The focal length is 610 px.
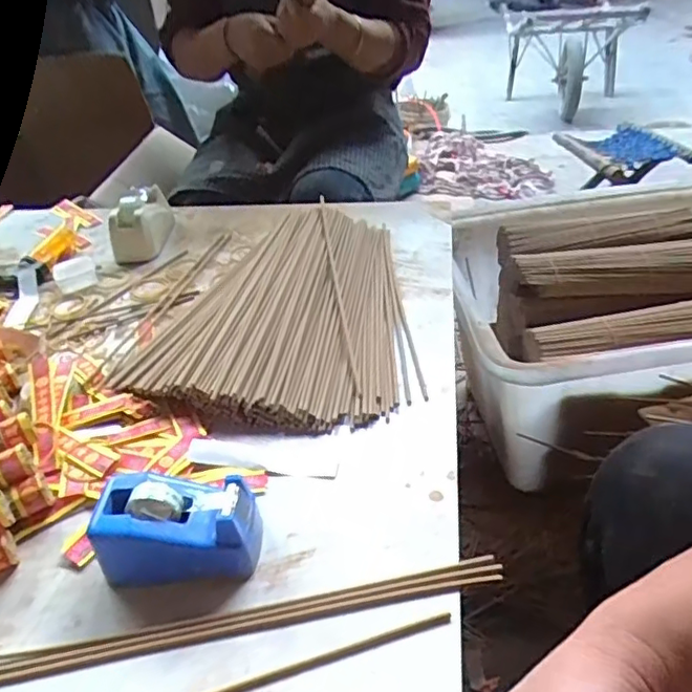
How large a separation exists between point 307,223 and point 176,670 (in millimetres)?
484

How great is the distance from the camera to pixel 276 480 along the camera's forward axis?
458 millimetres

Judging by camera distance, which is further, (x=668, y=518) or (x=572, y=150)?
(x=572, y=150)

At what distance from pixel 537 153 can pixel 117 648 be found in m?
1.845

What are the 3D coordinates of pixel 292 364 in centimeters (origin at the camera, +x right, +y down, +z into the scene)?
(-4.7, 1.6, 53.1)

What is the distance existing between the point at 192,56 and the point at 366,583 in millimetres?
1004

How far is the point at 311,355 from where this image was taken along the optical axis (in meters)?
0.541

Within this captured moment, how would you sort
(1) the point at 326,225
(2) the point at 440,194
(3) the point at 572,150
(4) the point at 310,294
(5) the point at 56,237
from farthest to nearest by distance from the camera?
(2) the point at 440,194
(3) the point at 572,150
(5) the point at 56,237
(1) the point at 326,225
(4) the point at 310,294

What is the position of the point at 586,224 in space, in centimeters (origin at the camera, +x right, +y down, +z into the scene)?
(39.2, -19.7, 99.8)

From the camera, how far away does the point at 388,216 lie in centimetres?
77.7

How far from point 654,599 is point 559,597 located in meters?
0.588

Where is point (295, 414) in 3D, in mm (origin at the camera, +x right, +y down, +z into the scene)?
(-41, 56, 496)

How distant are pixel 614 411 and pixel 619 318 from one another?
17.2 centimetres

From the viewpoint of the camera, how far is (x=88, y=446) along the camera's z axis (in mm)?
493

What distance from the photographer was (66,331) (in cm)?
64.1

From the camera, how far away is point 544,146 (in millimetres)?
1830

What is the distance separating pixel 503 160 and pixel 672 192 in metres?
0.960

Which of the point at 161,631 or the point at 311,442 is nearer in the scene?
the point at 161,631

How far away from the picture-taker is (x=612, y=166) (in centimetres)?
147.1

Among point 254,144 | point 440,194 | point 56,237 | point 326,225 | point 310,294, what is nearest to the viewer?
point 310,294

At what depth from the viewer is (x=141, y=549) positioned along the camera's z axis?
376mm

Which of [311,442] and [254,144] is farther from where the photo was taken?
[254,144]

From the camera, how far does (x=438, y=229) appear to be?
0.763 m
